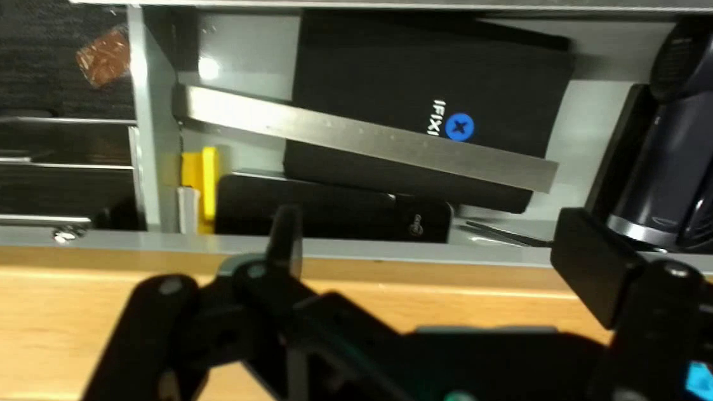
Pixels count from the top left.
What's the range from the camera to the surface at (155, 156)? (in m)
0.353 m
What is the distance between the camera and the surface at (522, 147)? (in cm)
35.4 cm
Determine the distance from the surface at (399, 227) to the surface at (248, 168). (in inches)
5.5 in
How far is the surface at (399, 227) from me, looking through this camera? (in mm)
383 mm
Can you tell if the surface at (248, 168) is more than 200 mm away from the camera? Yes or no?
yes
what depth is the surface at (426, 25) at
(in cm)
33.4 cm
